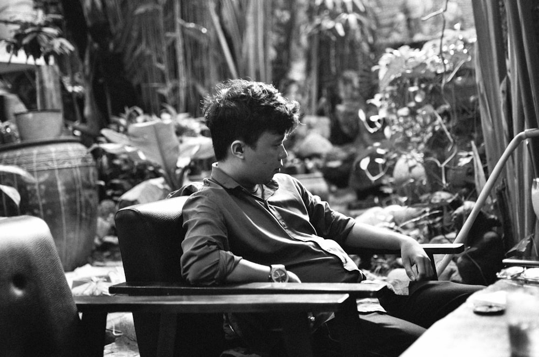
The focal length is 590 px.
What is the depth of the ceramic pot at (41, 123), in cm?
468.0
